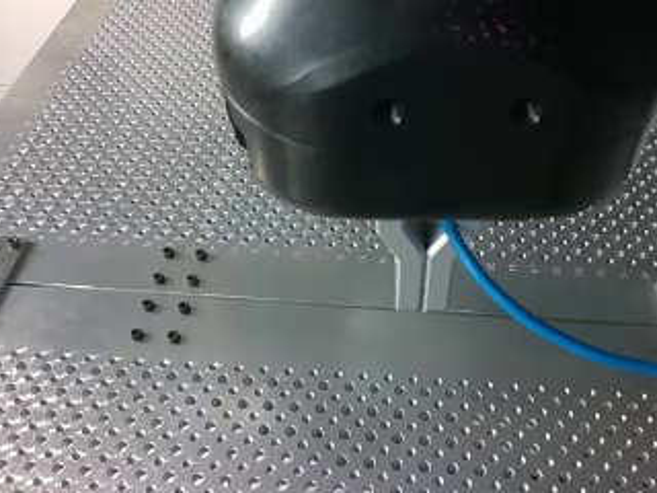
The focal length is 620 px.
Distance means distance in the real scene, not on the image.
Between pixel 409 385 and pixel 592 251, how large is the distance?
229 mm

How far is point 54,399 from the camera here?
492 mm

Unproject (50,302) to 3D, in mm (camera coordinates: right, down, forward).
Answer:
(-237, 49, 554)

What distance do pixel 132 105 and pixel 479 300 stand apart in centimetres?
46.1

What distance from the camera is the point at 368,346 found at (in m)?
0.51

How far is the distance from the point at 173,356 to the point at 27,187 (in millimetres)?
269

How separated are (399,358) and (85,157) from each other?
40.5cm

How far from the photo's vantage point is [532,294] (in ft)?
1.77

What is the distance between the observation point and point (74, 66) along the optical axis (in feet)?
2.62

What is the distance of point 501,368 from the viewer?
1.614 ft

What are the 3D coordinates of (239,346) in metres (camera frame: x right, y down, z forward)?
(-0.073, 0.082, 0.517)

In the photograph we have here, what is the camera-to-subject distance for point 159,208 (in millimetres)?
629

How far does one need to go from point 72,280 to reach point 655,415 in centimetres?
49.8

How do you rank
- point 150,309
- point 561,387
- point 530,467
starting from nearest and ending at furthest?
point 530,467 < point 561,387 < point 150,309

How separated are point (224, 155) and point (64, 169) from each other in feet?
0.53

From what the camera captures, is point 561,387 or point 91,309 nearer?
point 561,387

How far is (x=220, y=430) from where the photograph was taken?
46.8 centimetres

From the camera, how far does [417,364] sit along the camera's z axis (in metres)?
0.50

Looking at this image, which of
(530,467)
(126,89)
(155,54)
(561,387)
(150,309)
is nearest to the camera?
(530,467)

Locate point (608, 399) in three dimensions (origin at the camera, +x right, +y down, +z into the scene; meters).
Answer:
(0.218, 0.119, 0.470)

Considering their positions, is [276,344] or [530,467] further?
[276,344]

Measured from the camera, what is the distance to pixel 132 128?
0.72m

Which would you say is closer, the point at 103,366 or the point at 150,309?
the point at 103,366
